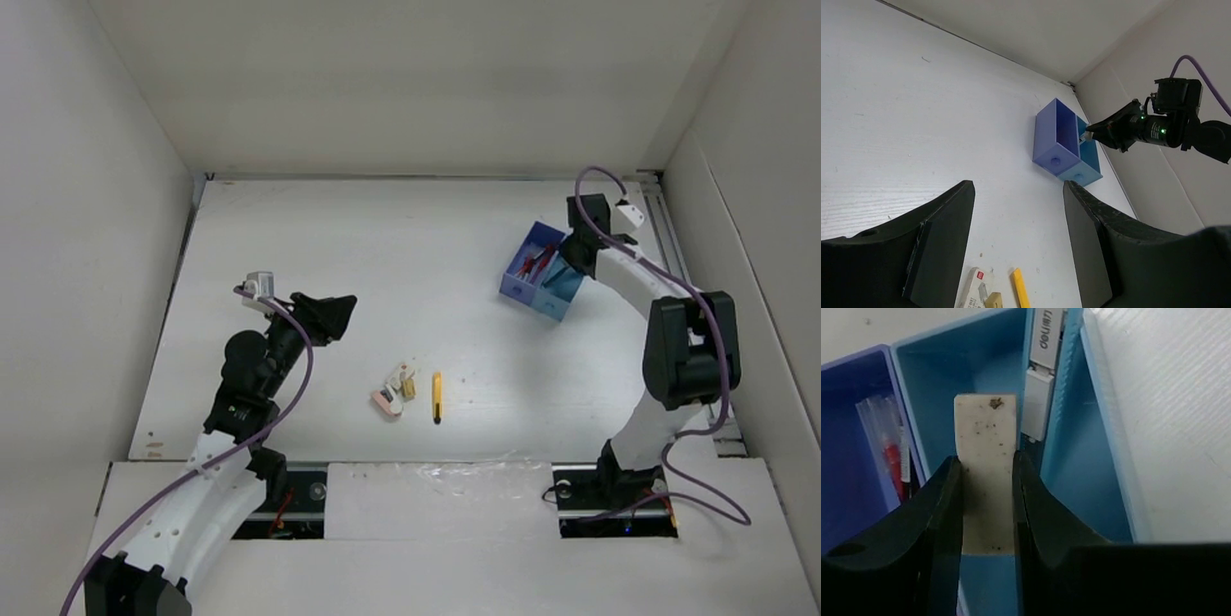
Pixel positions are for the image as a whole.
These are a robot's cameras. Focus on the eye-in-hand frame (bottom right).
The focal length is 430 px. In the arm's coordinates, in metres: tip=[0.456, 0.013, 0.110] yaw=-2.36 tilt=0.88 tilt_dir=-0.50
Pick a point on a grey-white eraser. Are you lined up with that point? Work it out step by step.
Grey-white eraser: at (987, 476)
Where the gripper would land, going straight down: (989, 464)
Error right in the picture ≈ 0.003 m
Error up in the picture ≈ -0.003 m
Picture right, in the arm's axes = (cos(yaw), sin(yaw)) = (cos(-2.36), sin(-2.36)) = (-0.710, -0.704)
Picture up, in the arm's axes = (-sin(yaw), cos(yaw)) = (0.704, -0.710)
Move = error right × picture right + error up × picture up = 0.003 × (-0.710, -0.704) + (-0.003) × (0.704, -0.710) = (-0.004, 0.000) m
Target = tip + move = (0.456, 0.013) + (-0.004, 0.000) = (0.452, 0.013) m
Distance to move = √((-0.004)² + 0.000²) = 0.004 m
Lined up (within 0.02 m)? 0.004 < 0.02, so yes
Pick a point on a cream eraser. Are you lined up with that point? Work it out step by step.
Cream eraser: at (984, 422)
Where the gripper would land, going straight down: (989, 464)
Error right in the picture ≈ 0.003 m
Error up in the picture ≈ 0.016 m
Picture right, in the arm's axes = (cos(yaw), sin(yaw)) = (cos(-2.36), sin(-2.36)) = (-0.710, -0.704)
Picture up, in the arm's axes = (-sin(yaw), cos(yaw)) = (0.704, -0.710)
Move = error right × picture right + error up × picture up = 0.003 × (-0.710, -0.704) + 0.016 × (0.704, -0.710) = (0.009, -0.013) m
Target = tip + move = (0.456, 0.013) + (0.009, -0.013) = (0.465, 0.000) m
Distance to move = √(0.009² + (-0.013)²) = 0.016 m
Lined up (within 0.02 m)? 0.016 < 0.02, so yes
